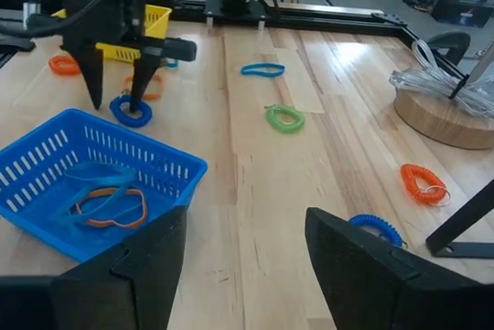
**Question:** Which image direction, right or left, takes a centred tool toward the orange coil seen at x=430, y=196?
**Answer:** right

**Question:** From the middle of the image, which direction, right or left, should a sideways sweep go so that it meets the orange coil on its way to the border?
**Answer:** right

